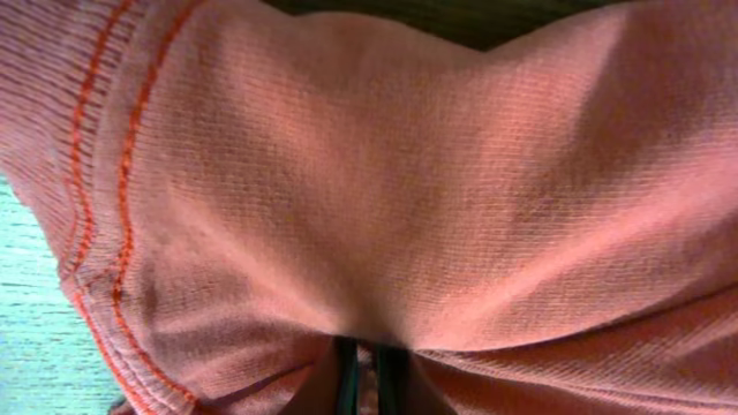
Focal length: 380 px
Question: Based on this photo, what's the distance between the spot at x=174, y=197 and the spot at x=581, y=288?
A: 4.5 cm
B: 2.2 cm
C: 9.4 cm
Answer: C

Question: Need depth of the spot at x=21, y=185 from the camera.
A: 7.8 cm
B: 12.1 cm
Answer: A

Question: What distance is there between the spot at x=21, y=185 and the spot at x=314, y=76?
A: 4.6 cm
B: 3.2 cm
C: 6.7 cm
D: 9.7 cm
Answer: C

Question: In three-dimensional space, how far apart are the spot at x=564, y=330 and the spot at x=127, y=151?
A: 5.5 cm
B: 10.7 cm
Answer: B

